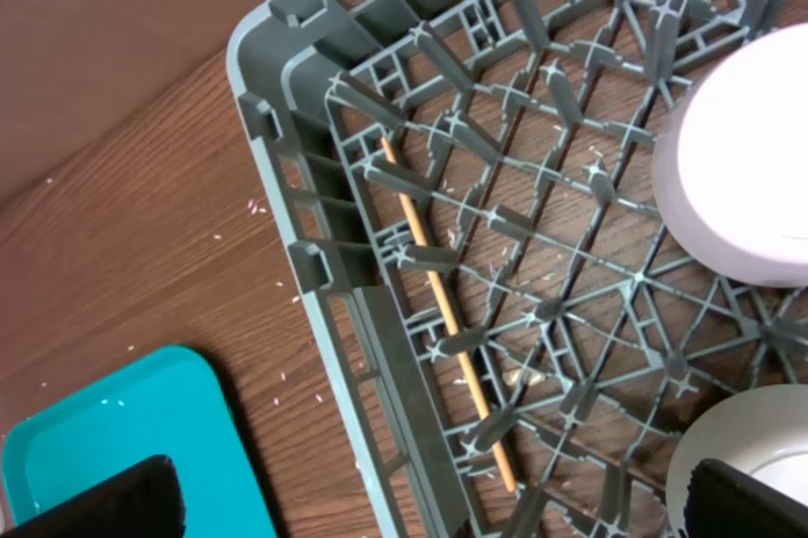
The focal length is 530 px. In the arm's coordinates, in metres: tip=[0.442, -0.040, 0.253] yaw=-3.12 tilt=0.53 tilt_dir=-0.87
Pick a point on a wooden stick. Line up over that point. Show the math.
Wooden stick: pixel (388, 146)
Spot straight below the gripper: (572, 343)
Gap right in the image ≈ -0.119 m
Gap up in the image ≈ 0.128 m
Image right, in the arm's axes = (cos(yaw), sin(yaw)) = (cos(-3.12), sin(-3.12)) = (-1.000, -0.022)
Image up, in the arm's axes = (-sin(yaw), cos(yaw)) = (0.022, -1.000)
Move = gap right · image right + gap up · image up = -0.119 · (-1.000, -0.022) + 0.128 · (0.022, -1.000) = (0.122, -0.125) m
Goal = tip + move = (0.442, -0.040) + (0.122, -0.125) = (0.564, -0.165) m
Length of the move = √(0.122² + (-0.125)²) = 0.175 m
Lined up before moving (within 0.02 m)? 0.175 ≥ 0.02, so no
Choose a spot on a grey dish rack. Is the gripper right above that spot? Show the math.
Grey dish rack: pixel (395, 383)
Spot straight below the gripper: (572, 343)
Gap right in the image ≈ -0.102 m
Gap up in the image ≈ -0.025 m
Image right, in the arm's axes = (cos(yaw), sin(yaw)) = (cos(-3.12), sin(-3.12)) = (-1.000, -0.022)
Image up, in the arm's axes = (-sin(yaw), cos(yaw)) = (0.022, -1.000)
Move = gap right · image right + gap up · image up = -0.102 · (-1.000, -0.022) + (-0.025) · (0.022, -1.000) = (0.101, 0.027) m
Goal = tip + move = (0.442, -0.040) + (0.101, 0.027) = (0.543, -0.013) m
Length of the move = √(0.101² + 0.027²) = 0.105 m
Lined up (within 0.02 m)? 0.105 ≥ 0.02, so no
